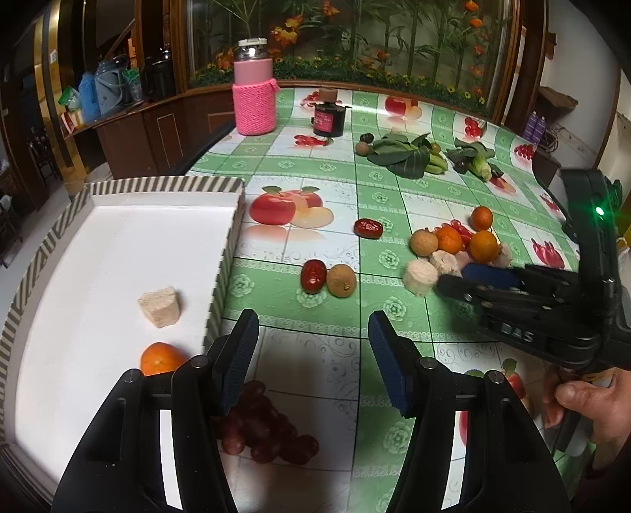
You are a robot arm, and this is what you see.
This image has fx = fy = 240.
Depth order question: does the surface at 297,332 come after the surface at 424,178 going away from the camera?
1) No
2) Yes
1)
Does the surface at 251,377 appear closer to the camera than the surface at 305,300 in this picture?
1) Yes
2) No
1)
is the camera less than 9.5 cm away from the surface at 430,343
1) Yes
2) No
2)
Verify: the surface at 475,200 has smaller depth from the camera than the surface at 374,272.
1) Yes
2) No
2)
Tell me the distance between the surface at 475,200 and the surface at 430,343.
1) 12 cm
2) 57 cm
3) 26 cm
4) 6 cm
3)
